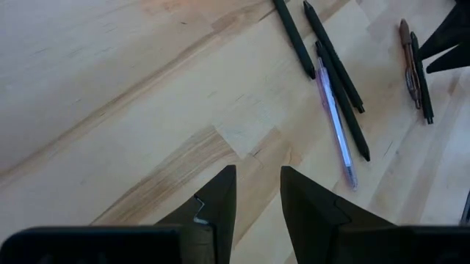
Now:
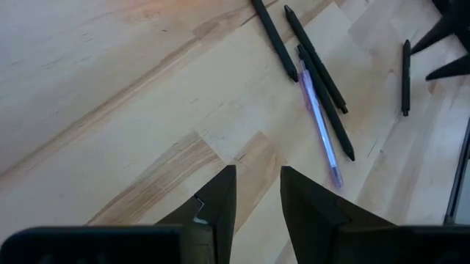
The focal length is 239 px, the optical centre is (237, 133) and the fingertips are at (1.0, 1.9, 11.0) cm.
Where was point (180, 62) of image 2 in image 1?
[198, 56]
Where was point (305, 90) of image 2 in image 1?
[322, 88]
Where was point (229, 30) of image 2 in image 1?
[247, 25]
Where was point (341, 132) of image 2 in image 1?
[357, 131]
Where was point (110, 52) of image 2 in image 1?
[129, 43]
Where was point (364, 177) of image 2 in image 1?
[379, 177]
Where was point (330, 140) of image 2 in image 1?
[345, 139]
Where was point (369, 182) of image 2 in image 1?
[383, 183]
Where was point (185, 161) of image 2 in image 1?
[201, 154]
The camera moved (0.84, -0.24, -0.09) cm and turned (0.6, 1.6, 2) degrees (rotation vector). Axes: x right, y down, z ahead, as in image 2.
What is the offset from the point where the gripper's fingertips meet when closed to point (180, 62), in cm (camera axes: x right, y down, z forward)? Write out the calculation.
In image 1: (198, 56)
Lens distortion: small
Without the rotation = (198, 56) rotated by (-0.6, -1.6, -2) degrees = (189, 60)
Parallax in x = 189 - 180 = 9 px, too small to triangulate
Estimated depth ≈ 22.2 cm
Right of the camera = (x - centre x) × depth / focal length = (180 - 237) × 22.2 / 239 = -5.3 cm
Down from the camera = (y - centre y) × depth / focal length = (62 - 133) × 22.2 / 239 = -6.6 cm
Offset = (right, down, depth) - fingertips = (-5.3, -6.6, 22.2) - (1.0, 1.9, 11.0) = (-6.3, -8.5, 11.2) cm
Is that point where the fingertips would close? no
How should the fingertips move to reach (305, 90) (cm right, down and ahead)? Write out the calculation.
In image 1: (322, 88)
Lens distortion: small
Without the rotation = (322, 88) rotated by (-0.6, -1.6, -2) degrees = (313, 88)
Parallax in x = 313 - 305 = 8 px, too small to triangulate
Estimated depth ≈ 26.9 cm
Right of the camera ≈ 7.8 cm
Down from the camera ≈ -4.9 cm
Offset = (right, down, depth) - fingertips = (7.8, -4.9, 26.9) - (1.0, 1.9, 11.0) = (6.8, -6.8, 15.9) cm
Is that point where the fingertips would close? no
